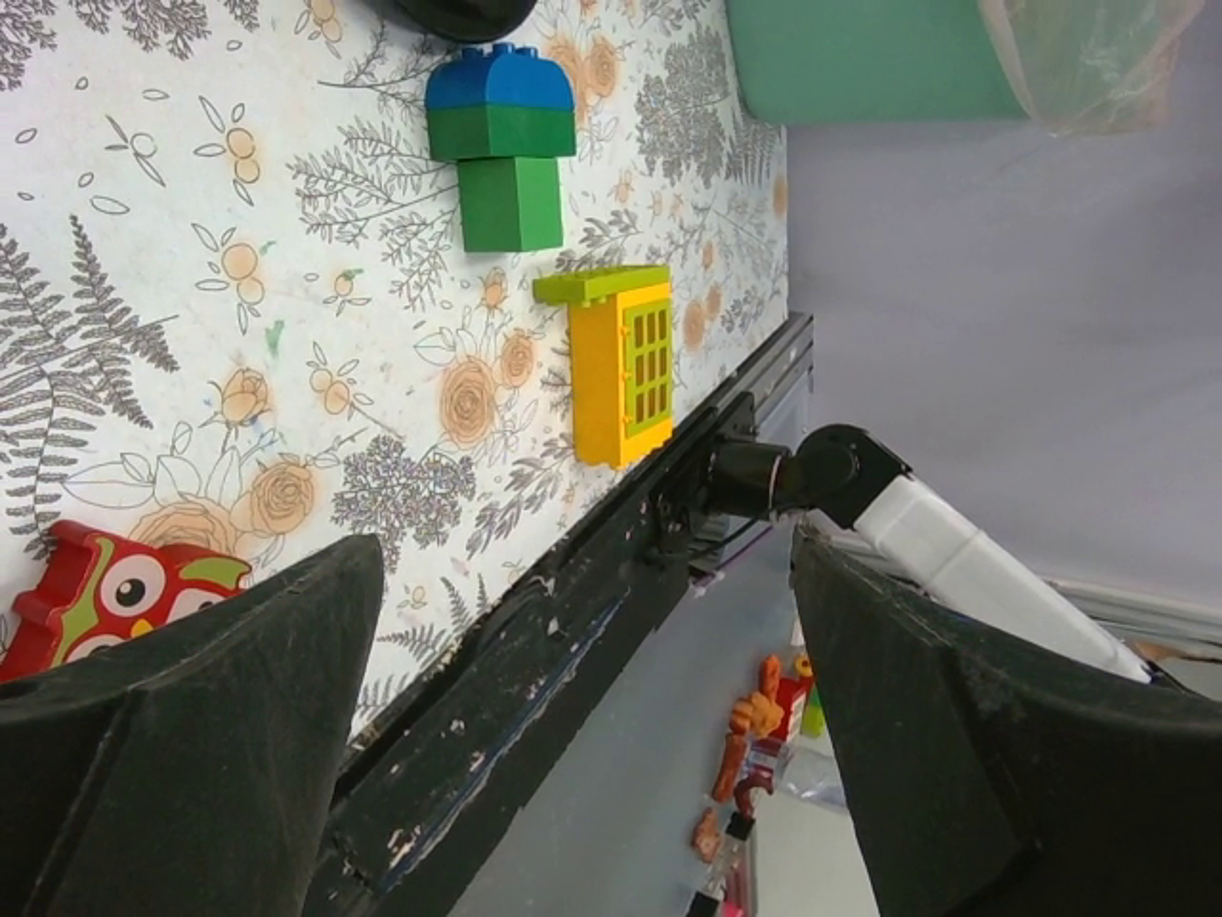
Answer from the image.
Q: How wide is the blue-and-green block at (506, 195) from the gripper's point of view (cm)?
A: about 4.5 centimetres
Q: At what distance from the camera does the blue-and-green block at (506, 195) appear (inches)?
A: about 12.3 inches
